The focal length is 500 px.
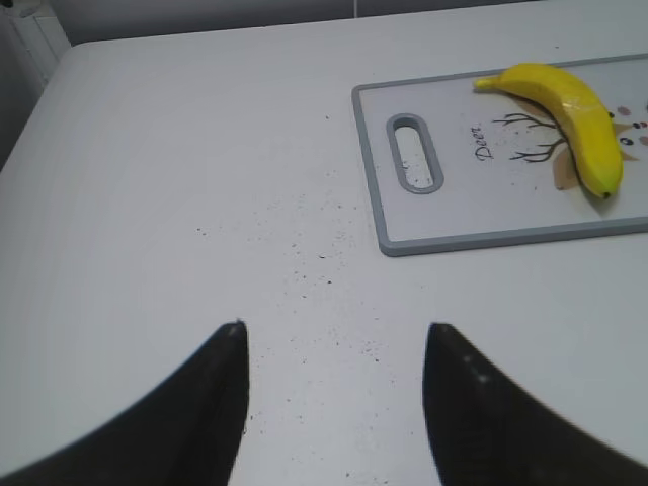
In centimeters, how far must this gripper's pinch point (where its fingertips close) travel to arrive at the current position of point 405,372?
23.9

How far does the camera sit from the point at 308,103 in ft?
1.760

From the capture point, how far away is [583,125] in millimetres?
435

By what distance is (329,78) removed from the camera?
0.563 m

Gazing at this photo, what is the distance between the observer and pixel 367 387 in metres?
0.338

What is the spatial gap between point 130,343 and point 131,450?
330mm

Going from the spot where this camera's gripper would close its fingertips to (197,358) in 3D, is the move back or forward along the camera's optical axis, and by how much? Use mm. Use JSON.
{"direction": "back", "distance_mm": 22}

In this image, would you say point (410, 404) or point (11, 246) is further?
point (11, 246)

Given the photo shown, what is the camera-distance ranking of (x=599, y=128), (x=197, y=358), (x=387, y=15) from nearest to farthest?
(x=197, y=358)
(x=599, y=128)
(x=387, y=15)

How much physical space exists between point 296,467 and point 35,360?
20.9 centimetres

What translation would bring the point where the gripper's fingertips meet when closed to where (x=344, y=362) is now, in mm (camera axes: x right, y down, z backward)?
(10, 63, -230)

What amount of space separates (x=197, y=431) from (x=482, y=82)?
0.496m

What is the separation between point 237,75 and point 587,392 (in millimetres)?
467

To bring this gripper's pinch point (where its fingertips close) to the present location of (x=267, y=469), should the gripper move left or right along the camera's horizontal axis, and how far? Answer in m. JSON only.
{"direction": "left", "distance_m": 0.039}

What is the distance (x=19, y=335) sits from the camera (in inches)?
15.03

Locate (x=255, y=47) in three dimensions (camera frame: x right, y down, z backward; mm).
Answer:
(-88, -222, -612)

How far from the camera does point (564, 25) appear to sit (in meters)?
0.594

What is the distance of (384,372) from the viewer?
0.344m

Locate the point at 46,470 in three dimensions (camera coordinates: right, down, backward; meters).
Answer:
(-0.035, 0.030, -0.063)

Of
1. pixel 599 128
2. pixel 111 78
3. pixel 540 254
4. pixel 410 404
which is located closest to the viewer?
pixel 410 404

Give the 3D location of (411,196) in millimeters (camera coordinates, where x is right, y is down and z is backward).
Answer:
(74, -27, -435)

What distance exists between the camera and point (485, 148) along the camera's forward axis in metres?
0.465

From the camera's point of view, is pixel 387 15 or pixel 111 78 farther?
pixel 387 15

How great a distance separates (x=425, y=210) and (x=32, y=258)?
1.109 ft

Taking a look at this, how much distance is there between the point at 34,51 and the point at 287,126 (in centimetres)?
37.2

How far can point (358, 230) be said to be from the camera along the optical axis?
0.423 meters
